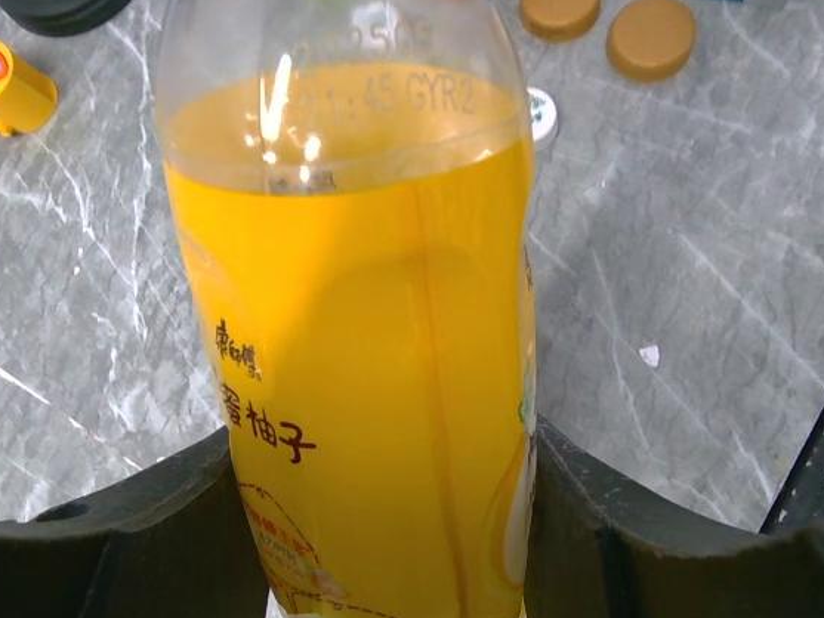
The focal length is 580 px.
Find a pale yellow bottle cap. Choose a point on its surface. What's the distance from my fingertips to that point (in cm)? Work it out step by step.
Where the fingertips would meet: at (404, 411), depth ≈ 14.9 cm
Pale yellow bottle cap: at (651, 39), depth ≈ 27.4 cm
Ahead = object depth - fingertip depth = 27.4 - 14.9 = 12.5 cm
Right of the fingertips ≈ 11.3 cm
Down from the fingertips ≈ -16.2 cm
Total distance = √(ahead² + right² + down²) = √(12.5² + 11.3² + (-16.2)²) = 23.4 cm
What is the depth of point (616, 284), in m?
0.268
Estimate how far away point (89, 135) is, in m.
0.334
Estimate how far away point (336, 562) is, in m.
0.083
